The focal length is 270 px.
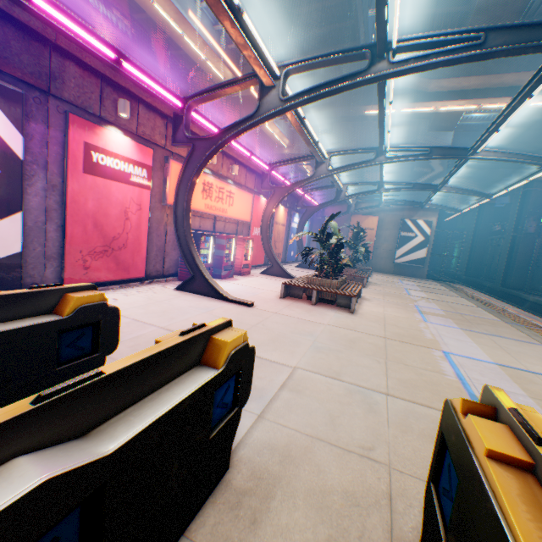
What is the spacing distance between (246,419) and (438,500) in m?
2.03

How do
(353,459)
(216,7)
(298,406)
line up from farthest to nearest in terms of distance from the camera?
(216,7)
(298,406)
(353,459)

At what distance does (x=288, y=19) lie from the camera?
15.2 m

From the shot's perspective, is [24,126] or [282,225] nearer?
[24,126]

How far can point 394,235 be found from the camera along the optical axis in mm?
27547

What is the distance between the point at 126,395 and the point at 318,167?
14.6m

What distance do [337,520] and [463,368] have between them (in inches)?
191

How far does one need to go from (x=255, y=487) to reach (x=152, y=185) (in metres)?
9.18

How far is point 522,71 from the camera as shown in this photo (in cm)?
1524

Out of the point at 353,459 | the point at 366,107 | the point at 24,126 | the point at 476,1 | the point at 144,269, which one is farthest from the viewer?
the point at 366,107

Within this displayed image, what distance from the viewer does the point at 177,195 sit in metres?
9.12

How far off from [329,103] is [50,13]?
63.4ft

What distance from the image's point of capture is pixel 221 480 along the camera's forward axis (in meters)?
2.42

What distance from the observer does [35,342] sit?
101 inches

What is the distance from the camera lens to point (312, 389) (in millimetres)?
4121

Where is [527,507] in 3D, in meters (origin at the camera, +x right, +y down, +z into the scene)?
(1.01, 0.93, 1.07)

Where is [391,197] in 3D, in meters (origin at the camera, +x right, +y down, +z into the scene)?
(12.20, -7.40, 27.39)

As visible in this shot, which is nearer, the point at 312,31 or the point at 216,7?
the point at 216,7

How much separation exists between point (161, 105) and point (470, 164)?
32.5 m

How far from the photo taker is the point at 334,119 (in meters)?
28.5

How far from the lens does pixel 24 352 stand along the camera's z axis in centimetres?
250

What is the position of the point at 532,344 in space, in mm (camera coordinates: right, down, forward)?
(7810, 2190, 8102)

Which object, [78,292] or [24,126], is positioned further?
[24,126]
